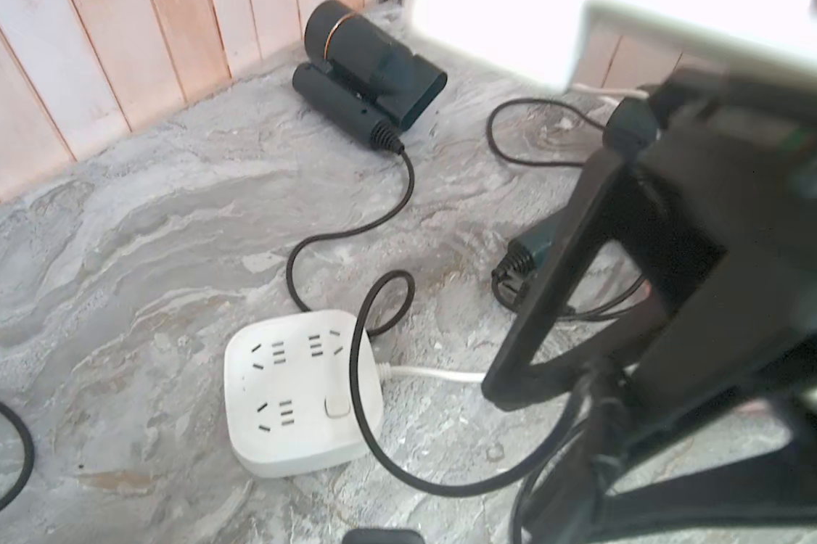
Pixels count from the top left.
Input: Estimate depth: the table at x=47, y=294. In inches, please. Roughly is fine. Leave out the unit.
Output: 15
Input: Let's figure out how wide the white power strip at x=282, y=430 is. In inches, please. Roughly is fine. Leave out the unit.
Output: 3
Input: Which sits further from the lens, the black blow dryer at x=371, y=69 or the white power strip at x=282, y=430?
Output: black blow dryer
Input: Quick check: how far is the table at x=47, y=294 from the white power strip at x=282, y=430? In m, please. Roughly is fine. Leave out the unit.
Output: 0.23
